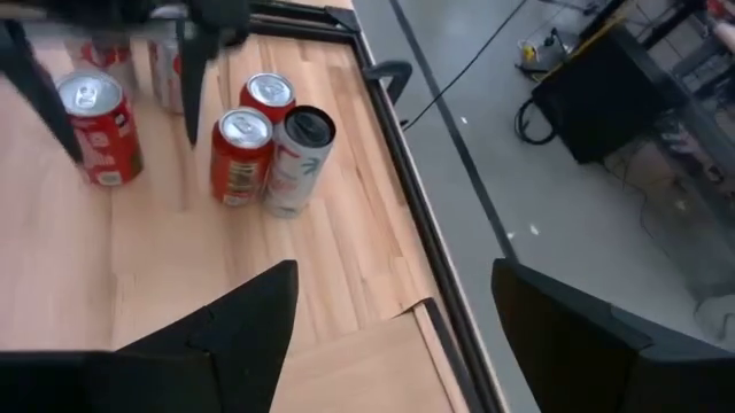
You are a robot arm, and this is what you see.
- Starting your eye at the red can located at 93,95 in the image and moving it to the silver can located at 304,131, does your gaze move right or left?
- Right
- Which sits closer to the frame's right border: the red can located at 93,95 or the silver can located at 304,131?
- The silver can
